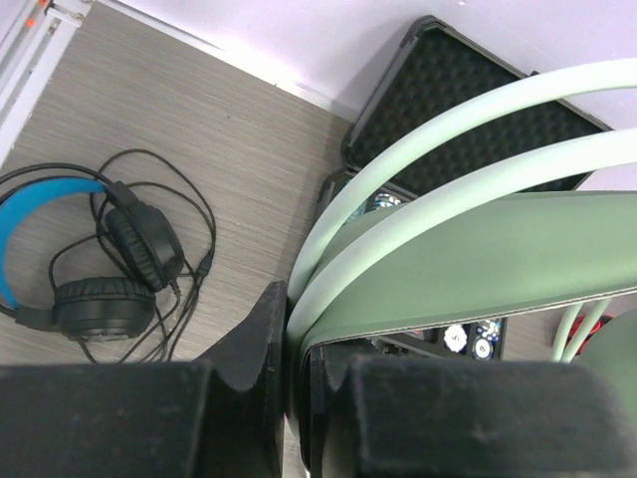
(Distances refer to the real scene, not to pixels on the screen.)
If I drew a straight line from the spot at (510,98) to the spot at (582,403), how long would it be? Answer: 7.1 centimeters.
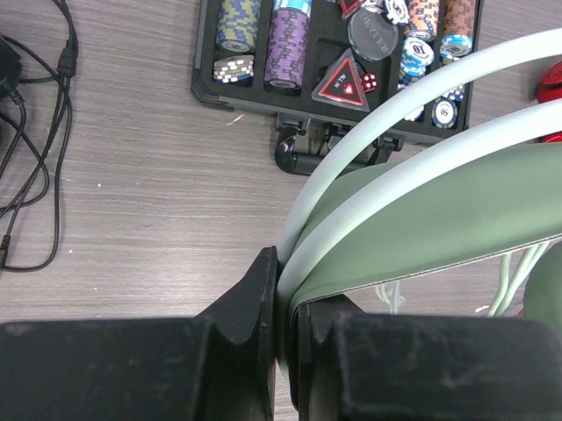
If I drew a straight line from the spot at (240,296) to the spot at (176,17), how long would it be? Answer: 40.2 centimeters.
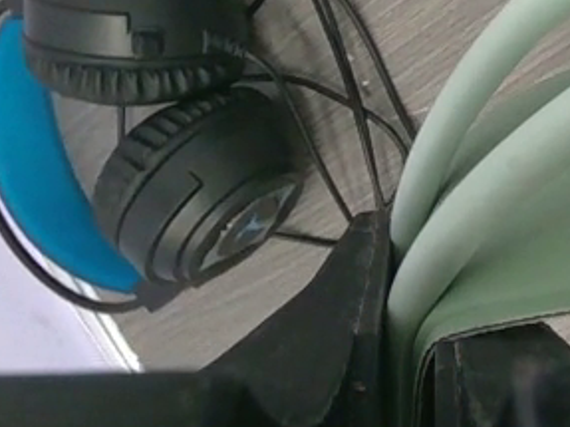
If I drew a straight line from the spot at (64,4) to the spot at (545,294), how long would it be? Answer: 32.3 centimeters.
